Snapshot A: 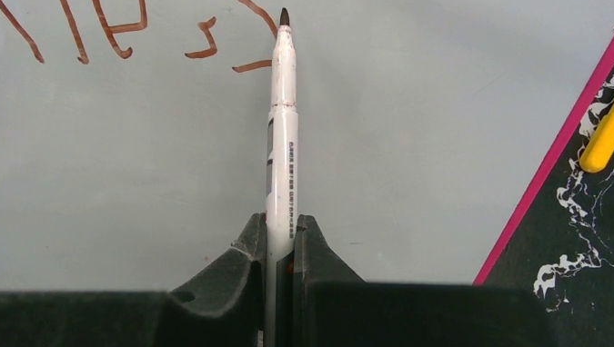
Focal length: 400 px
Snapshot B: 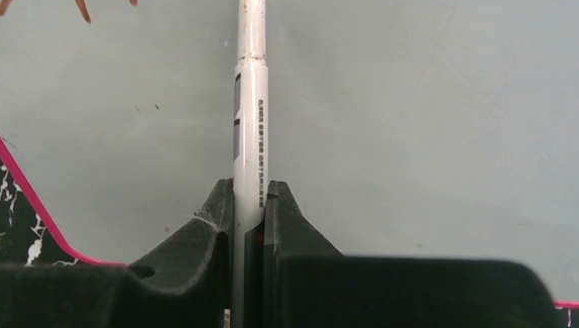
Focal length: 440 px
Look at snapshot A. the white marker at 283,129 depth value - 12 cm
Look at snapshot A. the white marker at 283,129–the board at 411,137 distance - 7 cm
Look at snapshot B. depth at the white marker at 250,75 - 12 cm
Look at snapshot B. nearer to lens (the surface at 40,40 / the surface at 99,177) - the surface at 40,40
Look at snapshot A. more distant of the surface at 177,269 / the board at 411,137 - the surface at 177,269
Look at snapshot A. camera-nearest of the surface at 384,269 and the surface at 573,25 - the surface at 573,25
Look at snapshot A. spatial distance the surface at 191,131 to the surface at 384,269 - 14 cm
